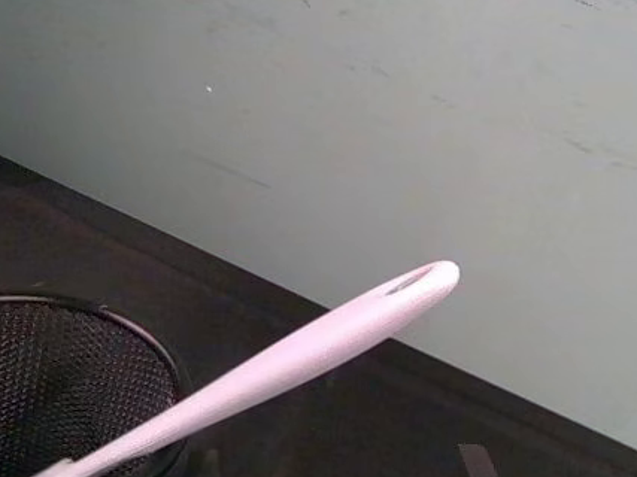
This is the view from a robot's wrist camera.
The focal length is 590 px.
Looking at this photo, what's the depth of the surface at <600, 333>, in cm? 70.1
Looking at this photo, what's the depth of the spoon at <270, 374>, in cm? 12.8
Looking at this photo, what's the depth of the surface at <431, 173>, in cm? 68.8
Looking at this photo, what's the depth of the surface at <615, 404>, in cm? 72.9
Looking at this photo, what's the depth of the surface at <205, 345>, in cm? 36.6
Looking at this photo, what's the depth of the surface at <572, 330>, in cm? 71.0
